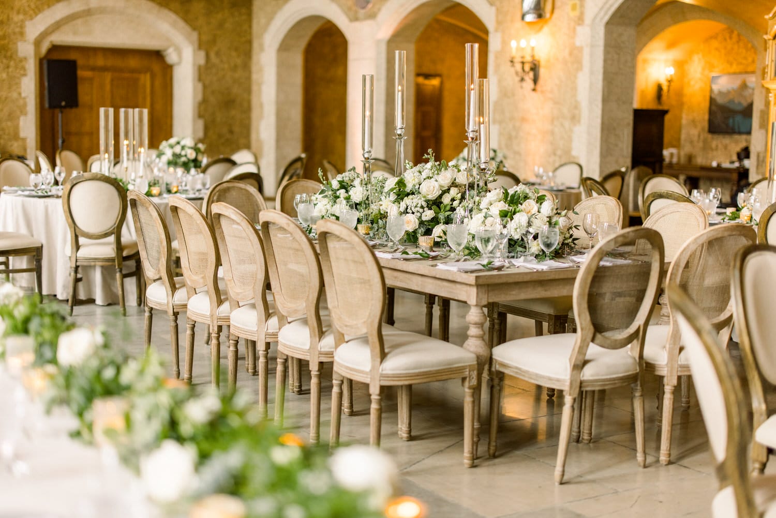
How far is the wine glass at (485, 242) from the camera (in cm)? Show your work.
Edges: (485, 228), (485, 257)
True span ≈ 11.7 cm
Span in pixels = 257 − 228 = 29 px
Focal length ≈ 920 px
Distance = focal length × true span ÷ span in pixels = 920 × 11.7 ÷ 29 = 371.2 cm
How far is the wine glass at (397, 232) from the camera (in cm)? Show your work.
Edges: (395, 215), (395, 249)
True span ≈ 15.5 cm
Span in pixels = 249 − 215 = 34 px
Distance = focal length × true span ÷ span in pixels = 920 × 15.5 ÷ 34 = 419.4 cm
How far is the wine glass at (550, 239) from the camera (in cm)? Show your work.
Edges: (547, 226), (547, 257)
True span ≈ 13.0 cm
Span in pixels = 257 − 226 = 31 px
Distance = focal length × true span ÷ span in pixels = 920 × 13.0 ÷ 31 = 385.8 cm
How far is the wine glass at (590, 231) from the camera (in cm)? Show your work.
Edges: (592, 211), (589, 249)
True span ≈ 16.8 cm
Span in pixels = √((592 − 589)² + (249 − 211)²) = 38 px
Distance = focal length × true span ÷ span in pixels = 920 × 16.8 ÷ 38 = 406.7 cm
